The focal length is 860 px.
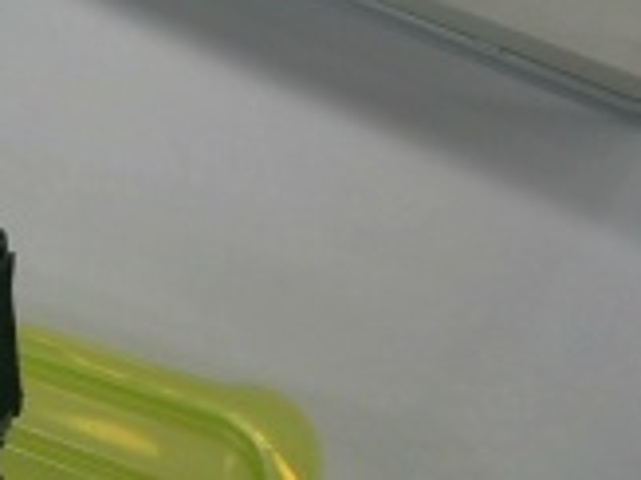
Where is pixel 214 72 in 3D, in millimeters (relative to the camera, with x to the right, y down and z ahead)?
(-37, -58, 294)

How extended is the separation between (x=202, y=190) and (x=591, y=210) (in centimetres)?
11.6

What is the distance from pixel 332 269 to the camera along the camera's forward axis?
247 mm

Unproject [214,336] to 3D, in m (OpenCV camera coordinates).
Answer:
(-0.030, 0.027, 0.239)

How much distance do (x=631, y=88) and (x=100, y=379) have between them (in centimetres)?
17.5

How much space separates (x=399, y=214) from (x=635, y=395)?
8.1cm

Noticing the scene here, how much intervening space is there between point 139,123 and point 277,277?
7.9 centimetres

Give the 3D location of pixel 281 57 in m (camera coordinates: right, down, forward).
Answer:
(-0.014, -0.063, 0.295)

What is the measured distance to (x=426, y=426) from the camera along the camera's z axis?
0.220 meters

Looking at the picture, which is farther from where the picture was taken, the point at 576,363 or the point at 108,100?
the point at 108,100

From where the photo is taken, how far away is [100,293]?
25.1 cm

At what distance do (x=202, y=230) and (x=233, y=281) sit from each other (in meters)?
0.021

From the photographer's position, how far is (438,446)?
0.710 ft

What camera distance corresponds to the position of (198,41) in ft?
0.997

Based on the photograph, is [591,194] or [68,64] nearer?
[591,194]

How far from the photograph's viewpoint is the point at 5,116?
11.57 inches

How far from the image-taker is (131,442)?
22.3 centimetres

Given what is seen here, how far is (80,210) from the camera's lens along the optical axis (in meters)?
0.267

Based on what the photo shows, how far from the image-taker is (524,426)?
0.713 ft

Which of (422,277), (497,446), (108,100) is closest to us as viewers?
(497,446)

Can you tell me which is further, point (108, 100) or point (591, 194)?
point (108, 100)

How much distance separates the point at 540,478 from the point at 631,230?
3.03 inches

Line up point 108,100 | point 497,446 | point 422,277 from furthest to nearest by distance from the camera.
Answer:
point 108,100 → point 422,277 → point 497,446
